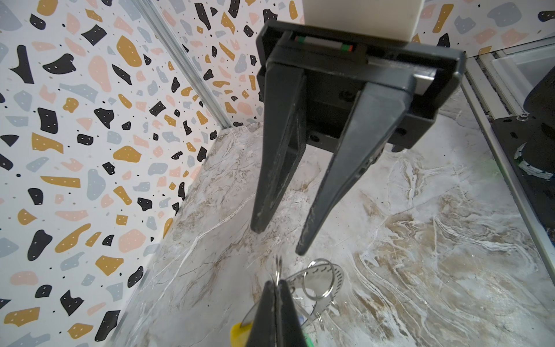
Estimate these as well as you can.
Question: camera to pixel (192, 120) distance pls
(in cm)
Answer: about 68.7cm

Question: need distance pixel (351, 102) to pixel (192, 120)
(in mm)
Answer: about 693mm

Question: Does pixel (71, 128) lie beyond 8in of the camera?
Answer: yes

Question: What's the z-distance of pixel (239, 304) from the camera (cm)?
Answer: about 36.0cm

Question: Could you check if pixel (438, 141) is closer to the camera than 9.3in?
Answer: no

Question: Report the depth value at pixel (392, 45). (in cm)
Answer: about 9.2cm

